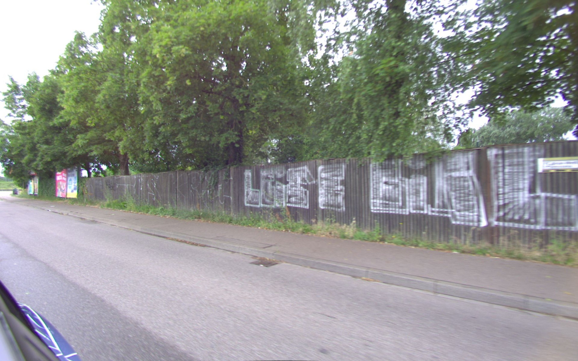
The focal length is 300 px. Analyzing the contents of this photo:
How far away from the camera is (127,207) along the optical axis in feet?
51.8

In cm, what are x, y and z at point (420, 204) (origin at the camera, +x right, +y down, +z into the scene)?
(305, 54, 675)

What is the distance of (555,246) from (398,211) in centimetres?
276

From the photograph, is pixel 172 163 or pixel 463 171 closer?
pixel 463 171

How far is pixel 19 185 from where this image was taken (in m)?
48.8

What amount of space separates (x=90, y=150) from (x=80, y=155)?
3.63 feet

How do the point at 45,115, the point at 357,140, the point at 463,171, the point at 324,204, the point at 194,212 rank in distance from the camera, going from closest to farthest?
1. the point at 463,171
2. the point at 357,140
3. the point at 324,204
4. the point at 194,212
5. the point at 45,115

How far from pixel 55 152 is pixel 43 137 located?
4.05 m

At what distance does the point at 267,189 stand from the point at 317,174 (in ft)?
6.77

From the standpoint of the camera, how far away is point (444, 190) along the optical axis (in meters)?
6.42

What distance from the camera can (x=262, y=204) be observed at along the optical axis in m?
10.0

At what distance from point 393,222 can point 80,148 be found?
18.5 meters

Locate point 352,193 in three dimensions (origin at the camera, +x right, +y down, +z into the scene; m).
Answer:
(1.79, 0.37, 7.86)

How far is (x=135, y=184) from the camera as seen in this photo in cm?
1697

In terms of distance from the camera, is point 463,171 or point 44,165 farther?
point 44,165

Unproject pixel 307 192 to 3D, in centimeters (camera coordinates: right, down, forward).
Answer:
(67, 39, 886)

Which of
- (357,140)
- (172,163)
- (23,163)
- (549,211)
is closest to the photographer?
(549,211)

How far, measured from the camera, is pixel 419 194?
6752 millimetres

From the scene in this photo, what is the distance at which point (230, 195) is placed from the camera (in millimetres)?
11211

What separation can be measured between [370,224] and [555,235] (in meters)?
3.44

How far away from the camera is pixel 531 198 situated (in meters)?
5.49

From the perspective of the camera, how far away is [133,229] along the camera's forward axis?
10.1m

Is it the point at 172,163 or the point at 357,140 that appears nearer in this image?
the point at 357,140
